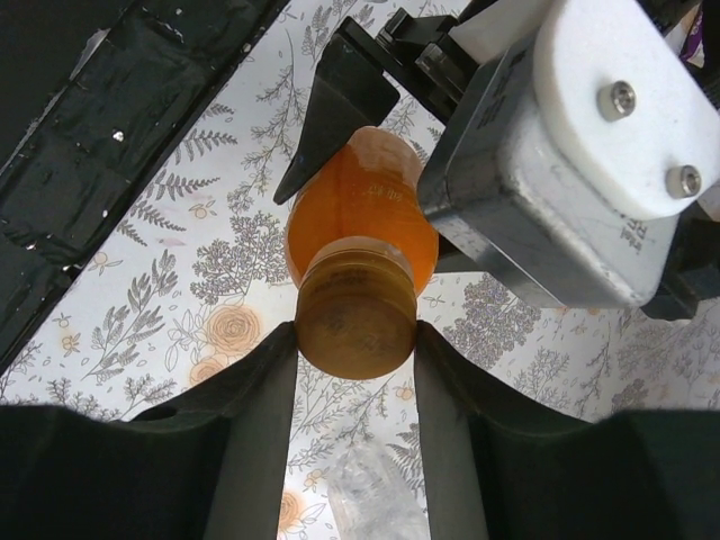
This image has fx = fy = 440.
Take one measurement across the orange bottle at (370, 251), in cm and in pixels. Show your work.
Real size ≈ 5.8 cm
Opposite edges: (288, 263), (438, 243)
Apparent size = sqrt((438 - 288)^2 + (263 - 243)^2) = 151 px
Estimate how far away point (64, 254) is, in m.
0.294
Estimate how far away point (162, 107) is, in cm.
29.4
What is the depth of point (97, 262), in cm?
29.9
